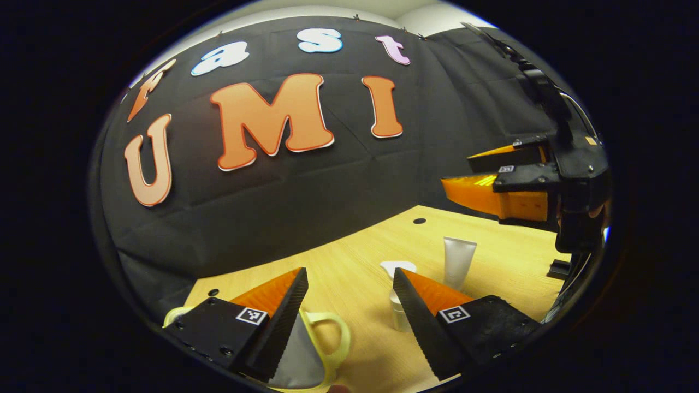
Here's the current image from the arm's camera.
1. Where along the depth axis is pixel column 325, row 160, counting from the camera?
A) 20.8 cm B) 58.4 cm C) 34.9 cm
B) 58.4 cm
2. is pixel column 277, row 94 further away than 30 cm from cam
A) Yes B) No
A) Yes
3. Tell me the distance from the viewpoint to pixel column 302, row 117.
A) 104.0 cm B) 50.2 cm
B) 50.2 cm
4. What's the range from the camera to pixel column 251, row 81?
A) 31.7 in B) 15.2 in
B) 15.2 in
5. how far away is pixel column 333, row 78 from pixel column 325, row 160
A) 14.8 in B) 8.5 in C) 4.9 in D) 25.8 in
A) 14.8 in
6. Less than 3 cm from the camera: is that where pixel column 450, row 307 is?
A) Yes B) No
B) No
